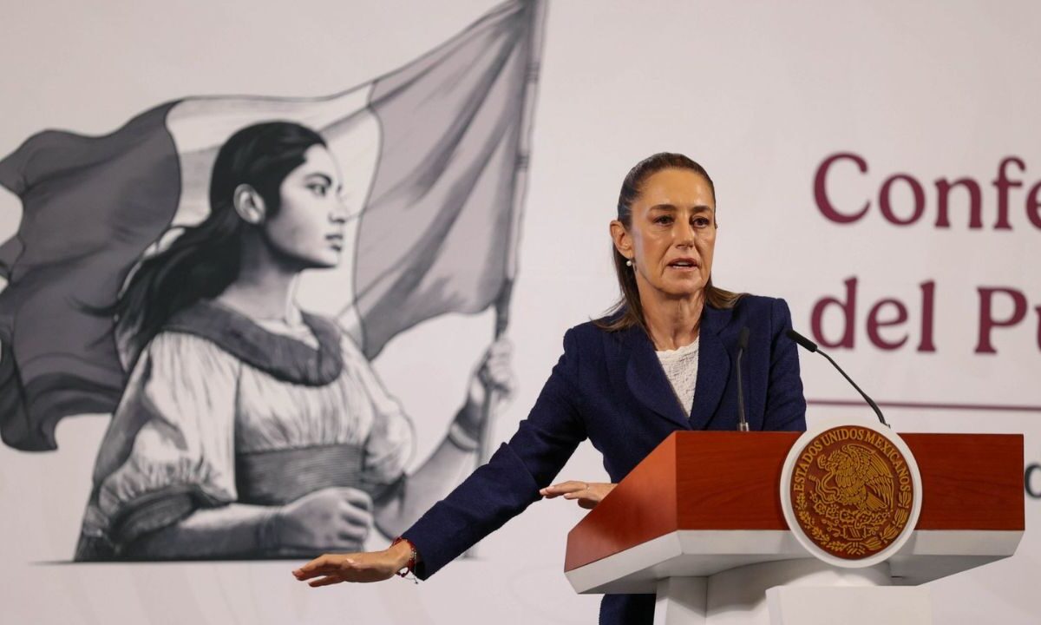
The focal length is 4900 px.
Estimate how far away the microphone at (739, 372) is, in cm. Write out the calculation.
Opposite edges: (742, 328), (742, 432)
Real span across the view ≈ 14.7 cm
Span in the image = 432 - 328 = 104 px
Distance = focal length · real span / span in the image = 4900 · 14.7 / 104 = 692.6 cm
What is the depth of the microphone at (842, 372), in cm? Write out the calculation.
Opposite edges: (786, 330), (890, 426)
Real span across the view ≈ 20.0 cm
Span in the image = √((890 - 786)² + (426 - 330)²) = 142 px
Distance = focal length · real span / span in the image = 4900 · 20.0 / 142 = 690.1 cm
